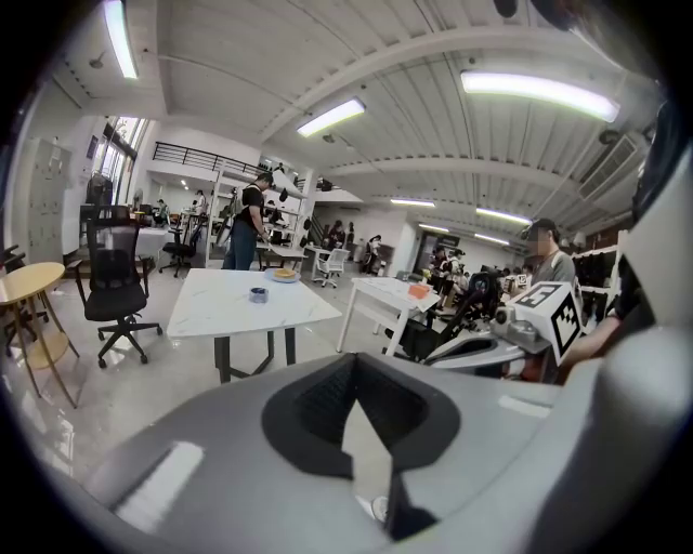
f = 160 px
How much distance separates the camera from the point at (x=392, y=172)? Use a full sentence.

The depth of the point at (x=392, y=172) is 10.8 feet.

Distance of the point at (x=341, y=268) from the lens? Use a full sentence.

The estimated depth of the point at (x=341, y=268) from the camera is 12.1 feet.

Looking at this photo, what's the depth of the point at (x=354, y=288)? Use a full sentence.

The depth at the point at (x=354, y=288) is 4.8 feet.

In terms of depth, which comes first from the camera: the point at (x=485, y=192) or the point at (x=214, y=193)? Use a full sentence.

For the point at (x=485, y=192) versus the point at (x=214, y=193), closer to the camera is the point at (x=214, y=193).

Between the point at (x=348, y=144) and the point at (x=258, y=143), which is further from where the shot was taken? Use a full sentence.

Of the point at (x=258, y=143) and the point at (x=348, y=144), the one farther from the camera is the point at (x=258, y=143).

How far are the point at (x=258, y=143) and the point at (x=392, y=172) from each other? Use a full sentence.

distance from the point at (x=258, y=143) to the point at (x=392, y=172) is roughly 9.9 feet

